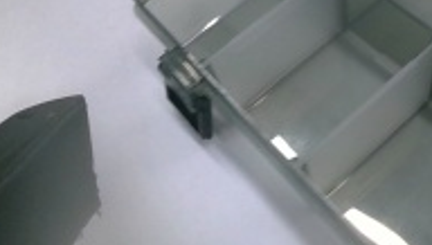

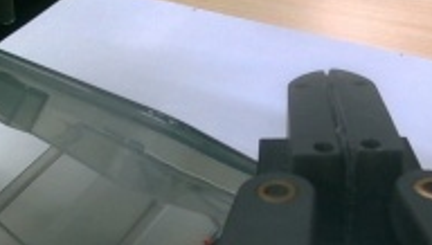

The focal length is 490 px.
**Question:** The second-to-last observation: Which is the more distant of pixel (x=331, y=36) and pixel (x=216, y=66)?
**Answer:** Pixel (x=331, y=36)

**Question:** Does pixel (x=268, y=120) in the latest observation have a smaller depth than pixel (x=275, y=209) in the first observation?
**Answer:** No

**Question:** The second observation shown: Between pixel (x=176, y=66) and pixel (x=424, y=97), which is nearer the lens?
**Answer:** Pixel (x=424, y=97)

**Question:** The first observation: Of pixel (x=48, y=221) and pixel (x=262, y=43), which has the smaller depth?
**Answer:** Pixel (x=48, y=221)

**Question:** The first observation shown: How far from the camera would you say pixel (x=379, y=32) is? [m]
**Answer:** About 0.181 m

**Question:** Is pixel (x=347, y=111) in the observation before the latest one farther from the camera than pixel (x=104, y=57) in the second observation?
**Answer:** No

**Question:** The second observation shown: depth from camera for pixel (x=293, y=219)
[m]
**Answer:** About 0.064 m

